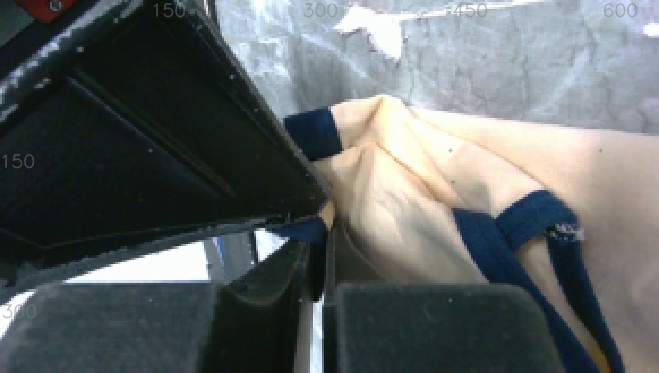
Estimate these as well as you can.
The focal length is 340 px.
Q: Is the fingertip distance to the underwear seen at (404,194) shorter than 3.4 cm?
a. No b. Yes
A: a
